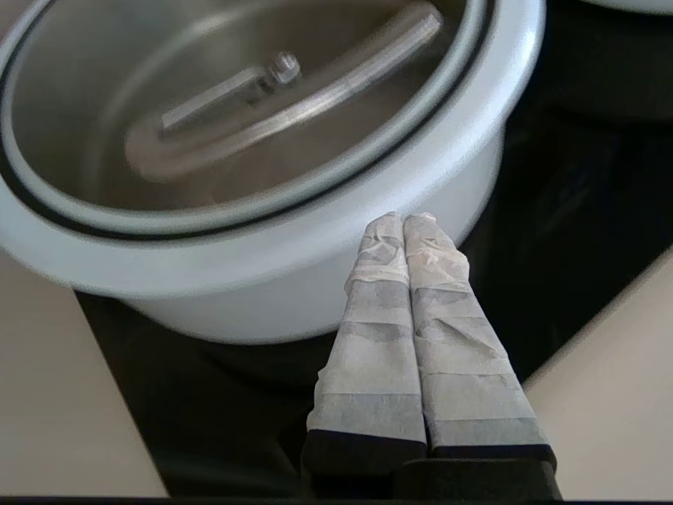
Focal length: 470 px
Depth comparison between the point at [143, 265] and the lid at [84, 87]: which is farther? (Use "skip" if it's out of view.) the lid at [84, 87]
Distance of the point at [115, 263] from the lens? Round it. approximately 0.21 m
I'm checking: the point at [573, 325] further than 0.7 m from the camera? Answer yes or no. no
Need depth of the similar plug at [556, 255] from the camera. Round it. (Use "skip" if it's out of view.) skip
